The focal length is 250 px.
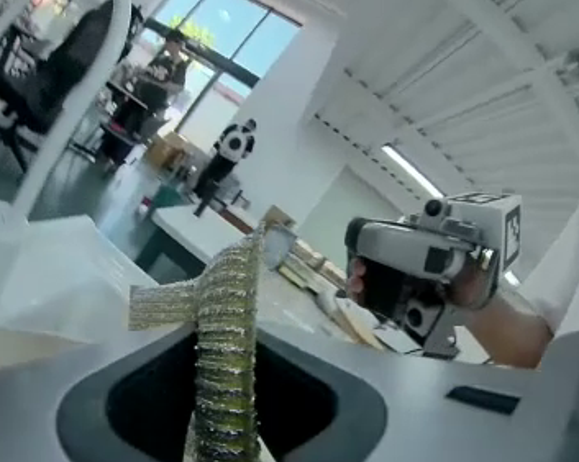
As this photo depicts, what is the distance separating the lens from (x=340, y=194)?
16.361ft

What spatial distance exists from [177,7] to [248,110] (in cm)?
322.0

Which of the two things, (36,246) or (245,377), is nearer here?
(245,377)

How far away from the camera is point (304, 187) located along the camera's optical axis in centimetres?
482.0

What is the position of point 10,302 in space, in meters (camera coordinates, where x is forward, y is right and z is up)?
(0.155, -0.284, -0.091)

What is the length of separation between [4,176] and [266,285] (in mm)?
3264

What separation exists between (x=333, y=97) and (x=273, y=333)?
4.058 metres

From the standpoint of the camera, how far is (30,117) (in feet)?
2.264

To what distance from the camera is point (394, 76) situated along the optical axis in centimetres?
237.4

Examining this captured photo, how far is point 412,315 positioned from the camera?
246mm

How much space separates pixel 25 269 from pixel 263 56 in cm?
562.3

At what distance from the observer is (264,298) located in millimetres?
3117

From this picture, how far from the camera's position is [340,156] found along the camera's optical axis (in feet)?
15.831

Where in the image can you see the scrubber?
(233,272)

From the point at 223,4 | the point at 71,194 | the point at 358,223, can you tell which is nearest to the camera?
the point at 358,223

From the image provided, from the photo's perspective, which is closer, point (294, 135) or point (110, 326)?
point (110, 326)

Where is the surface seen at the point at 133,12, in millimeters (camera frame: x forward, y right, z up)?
(770, -704, 1090)

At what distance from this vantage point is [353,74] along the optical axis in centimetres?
279.4
